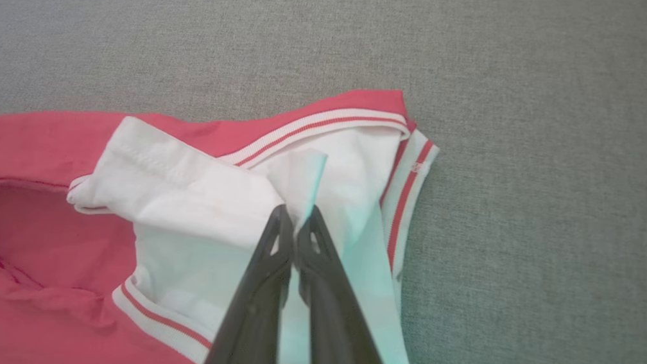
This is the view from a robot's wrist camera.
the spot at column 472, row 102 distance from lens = 19.3 cm
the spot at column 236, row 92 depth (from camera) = 20.7 cm
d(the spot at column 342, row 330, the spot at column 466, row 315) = 11.7 cm
